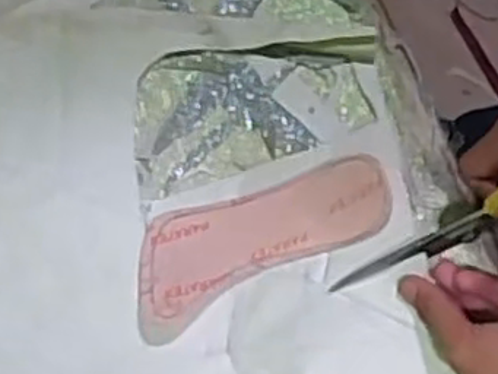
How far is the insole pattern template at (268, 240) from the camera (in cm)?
58.3
